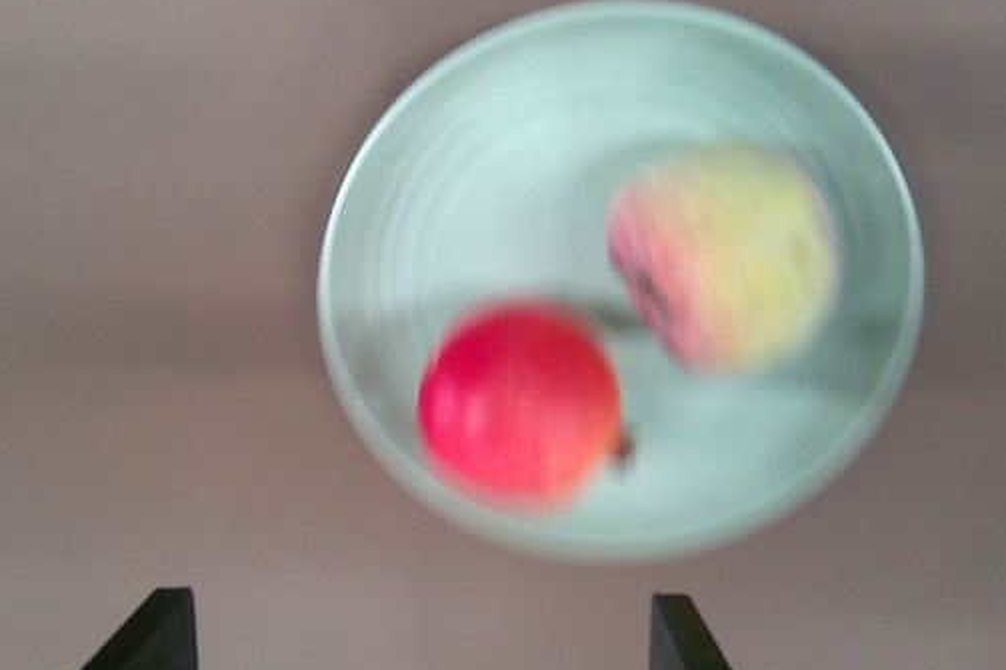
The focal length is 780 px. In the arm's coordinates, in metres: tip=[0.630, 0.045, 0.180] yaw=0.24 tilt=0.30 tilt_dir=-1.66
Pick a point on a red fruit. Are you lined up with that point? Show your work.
Red fruit: pixel (519, 395)
Where the gripper would land: (479, 374)
Offset right in the image ≈ 0.014 m
Offset up in the image ≈ -0.006 m
Image right, in the arm's axes = (cos(yaw), sin(yaw)) = (cos(0.24), sin(0.24)) = (0.971, 0.238)
Image up, in the arm's axes = (-sin(yaw), cos(yaw)) = (-0.238, 0.971)
Move = offset right · image right + offset up · image up = 0.014 · (0.971, 0.238) + (-0.006) · (-0.238, 0.971) = (0.015, -0.002) m
Target = tip + move = (0.630, 0.045) + (0.015, -0.002) = (0.645, 0.043) m
Distance to move = √(0.015² + (-0.002)²) = 0.015 m
Lined up (within 0.02 m)? 0.015 < 0.02, so yes
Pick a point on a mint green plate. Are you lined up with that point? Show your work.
Mint green plate: pixel (479, 187)
Where the gripper would land: (479, 374)
Offset right in the image ≈ -0.006 m
Offset up in the image ≈ 0.051 m
Image right, in the arm's axes = (cos(yaw), sin(yaw)) = (cos(0.24), sin(0.24)) = (0.971, 0.238)
Image up, in the arm's axes = (-sin(yaw), cos(yaw)) = (-0.238, 0.971)
Move = offset right · image right + offset up · image up = -0.006 · (0.971, 0.238) + 0.051 · (-0.238, 0.971) = (-0.018, 0.048) m
Target = tip + move = (0.630, 0.045) + (-0.018, 0.048) = (0.612, 0.093) m
Distance to move = √((-0.018)² + 0.048²) = 0.051 m
Lined up (within 0.02 m)? 0.051 ≥ 0.02, so no
